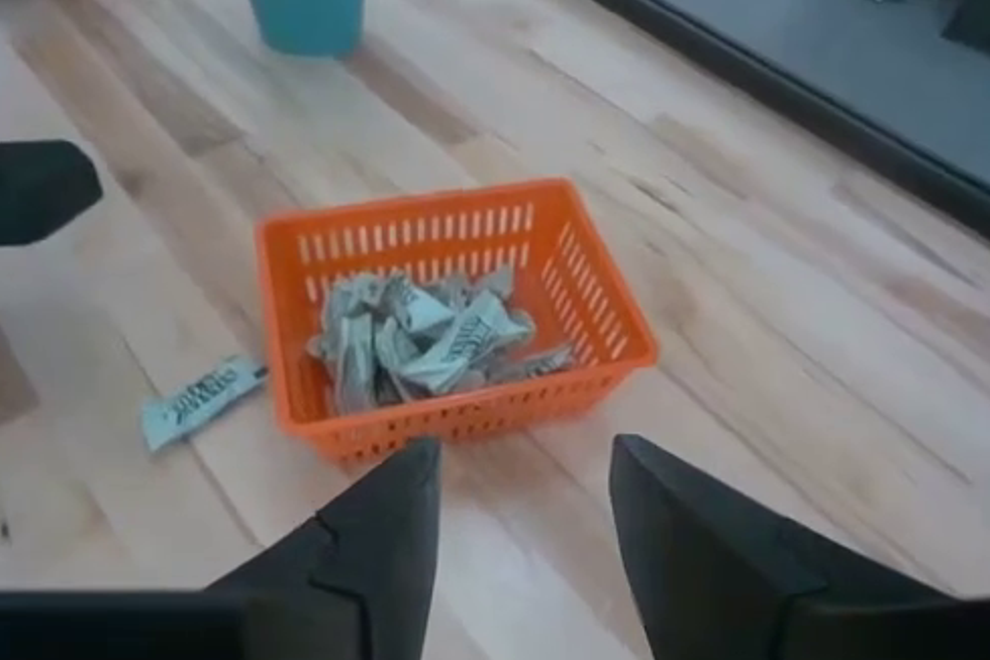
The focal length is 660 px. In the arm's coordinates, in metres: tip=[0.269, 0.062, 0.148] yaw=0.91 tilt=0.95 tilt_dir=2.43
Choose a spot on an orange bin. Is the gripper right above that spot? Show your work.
Orange bin: at (433, 235)
Spot straight below the gripper: (457, 643)
Gap right in the picture ≈ -0.017 m
Gap up in the picture ≈ 0.182 m
Picture right, in the arm's axes = (cos(yaw), sin(yaw)) = (cos(0.91), sin(0.91)) = (0.614, 0.790)
Picture up, in the arm's axes = (-sin(yaw), cos(yaw)) = (-0.790, 0.614)
Move = gap right × picture right + gap up × picture up = -0.017 × (0.614, 0.790) + 0.182 × (-0.790, 0.614) = (-0.154, 0.098) m
Target = tip + move = (0.269, 0.062) + (-0.154, 0.098) = (0.115, 0.160) m
Length of the move = √((-0.154)² + 0.098²) = 0.183 m
Lined up (within 0.02 m)? 0.183 ≥ 0.02, so no
